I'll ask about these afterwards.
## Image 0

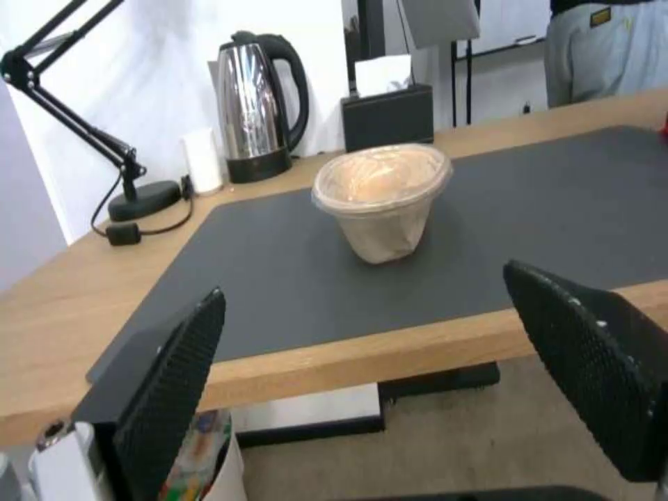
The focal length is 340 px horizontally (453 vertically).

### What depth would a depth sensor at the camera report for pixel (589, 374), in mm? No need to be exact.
About 83mm.

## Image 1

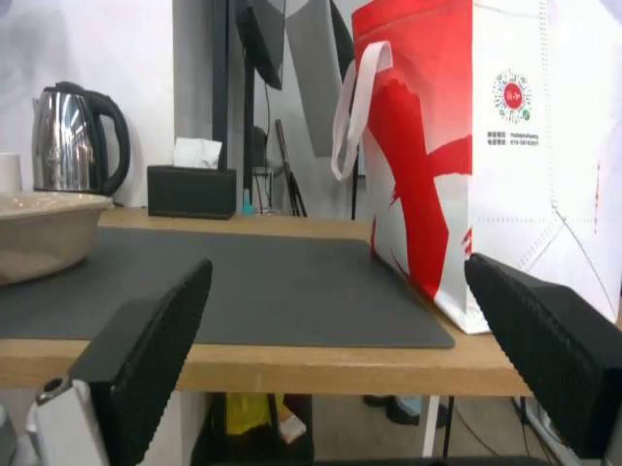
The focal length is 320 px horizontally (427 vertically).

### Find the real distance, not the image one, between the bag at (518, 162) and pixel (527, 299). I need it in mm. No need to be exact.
About 285mm.

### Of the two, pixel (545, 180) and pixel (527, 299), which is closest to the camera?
Pixel (527, 299).

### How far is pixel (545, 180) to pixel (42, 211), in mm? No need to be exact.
About 531mm.

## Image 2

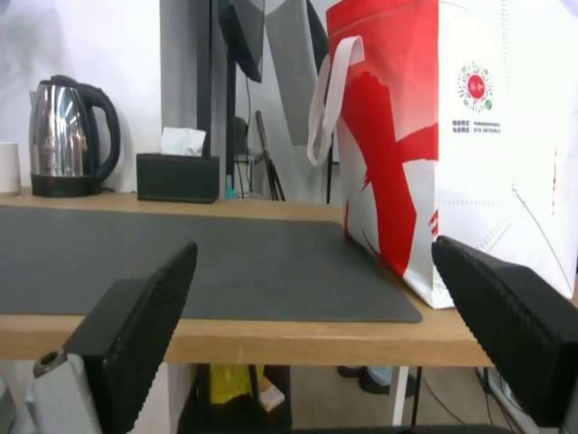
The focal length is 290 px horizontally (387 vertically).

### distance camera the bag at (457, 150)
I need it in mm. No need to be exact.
About 322mm.

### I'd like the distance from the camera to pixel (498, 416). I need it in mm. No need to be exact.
About 1396mm.

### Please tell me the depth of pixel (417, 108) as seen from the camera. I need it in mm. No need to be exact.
About 328mm.

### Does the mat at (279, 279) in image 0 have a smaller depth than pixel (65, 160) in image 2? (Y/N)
Y.

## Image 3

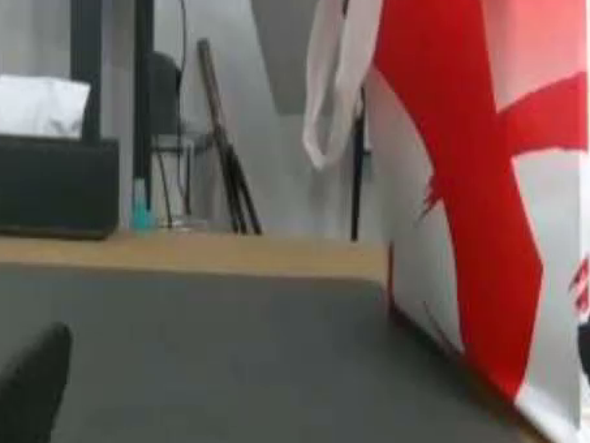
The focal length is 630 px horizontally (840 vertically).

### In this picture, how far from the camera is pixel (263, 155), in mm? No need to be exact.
About 3218mm.

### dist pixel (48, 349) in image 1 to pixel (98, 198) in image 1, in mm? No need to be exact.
About 276mm.

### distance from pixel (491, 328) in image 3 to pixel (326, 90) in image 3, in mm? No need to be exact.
About 181mm.

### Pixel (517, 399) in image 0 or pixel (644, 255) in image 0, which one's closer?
Pixel (644, 255) in image 0.

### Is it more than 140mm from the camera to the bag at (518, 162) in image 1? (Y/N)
Y.

